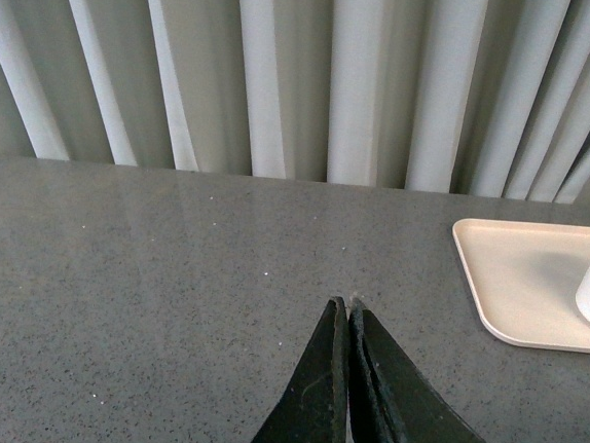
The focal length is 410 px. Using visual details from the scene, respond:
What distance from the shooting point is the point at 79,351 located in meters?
0.381

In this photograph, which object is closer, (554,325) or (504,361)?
(504,361)

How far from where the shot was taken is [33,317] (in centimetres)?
41.7

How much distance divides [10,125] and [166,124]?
29.7 centimetres

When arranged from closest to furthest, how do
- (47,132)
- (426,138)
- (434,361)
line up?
(434,361), (426,138), (47,132)

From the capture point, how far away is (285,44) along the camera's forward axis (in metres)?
0.561

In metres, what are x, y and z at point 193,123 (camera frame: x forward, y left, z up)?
(0.649, 0.159, 0.153)

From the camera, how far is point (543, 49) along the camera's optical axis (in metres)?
0.504

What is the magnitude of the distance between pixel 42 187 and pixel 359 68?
524mm

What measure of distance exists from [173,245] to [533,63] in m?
0.519

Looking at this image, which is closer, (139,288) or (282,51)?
(139,288)

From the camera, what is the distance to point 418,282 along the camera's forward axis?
467 mm

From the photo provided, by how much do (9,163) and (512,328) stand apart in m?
0.823

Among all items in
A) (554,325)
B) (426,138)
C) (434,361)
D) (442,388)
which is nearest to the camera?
(442,388)

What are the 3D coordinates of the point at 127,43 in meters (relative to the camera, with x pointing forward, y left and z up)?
(0.619, 0.250, 0.266)

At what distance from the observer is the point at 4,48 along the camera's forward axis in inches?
24.85

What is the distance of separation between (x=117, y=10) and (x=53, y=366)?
19.13 inches

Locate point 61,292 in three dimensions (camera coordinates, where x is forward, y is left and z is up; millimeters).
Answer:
(450, 254, -77)

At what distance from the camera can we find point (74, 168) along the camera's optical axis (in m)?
0.722

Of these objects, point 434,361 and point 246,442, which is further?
point 434,361

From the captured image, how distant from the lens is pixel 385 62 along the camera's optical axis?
0.558 m

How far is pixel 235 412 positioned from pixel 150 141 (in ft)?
1.735

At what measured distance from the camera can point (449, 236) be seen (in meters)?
0.547
